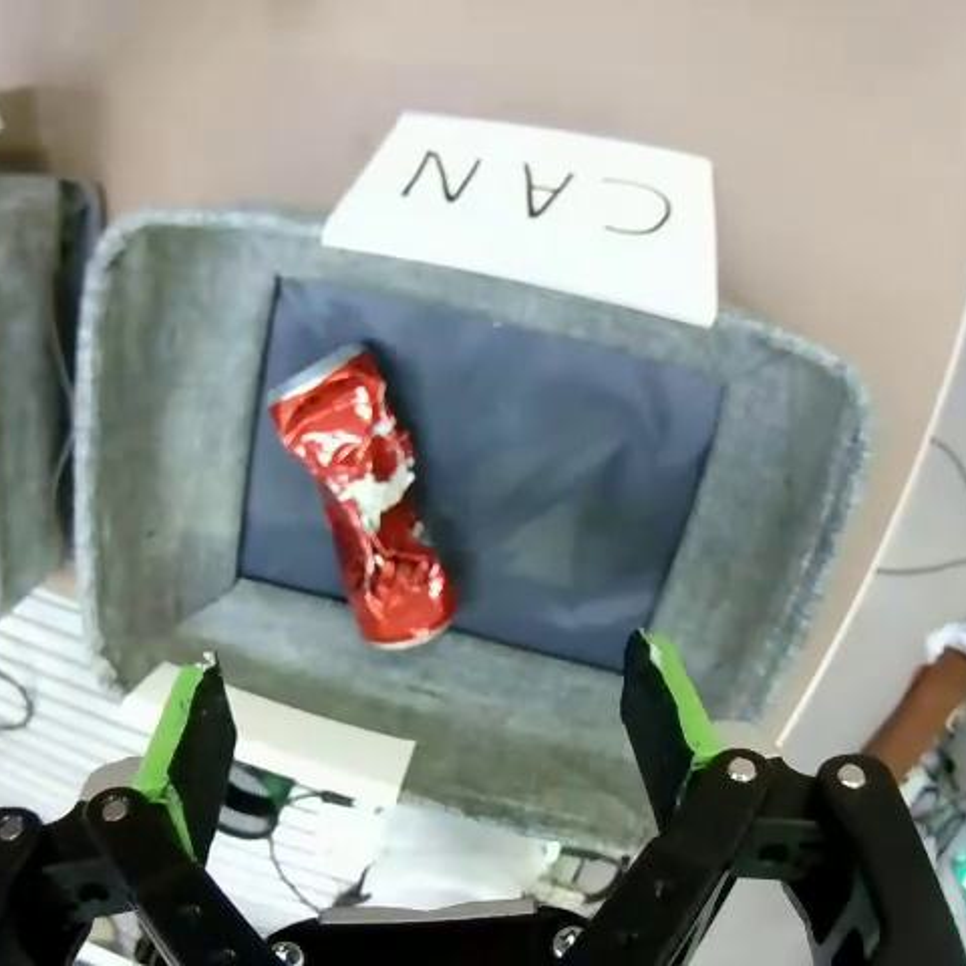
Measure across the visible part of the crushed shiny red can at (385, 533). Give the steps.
Actual size ≈ 13.2 cm
Edges: (315, 365), (429, 638)
Size in the image = √((429 − 315)² + (638 − 365)²) = 296 px
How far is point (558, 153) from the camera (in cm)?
25.4
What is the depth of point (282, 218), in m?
0.23
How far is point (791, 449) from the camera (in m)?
0.28
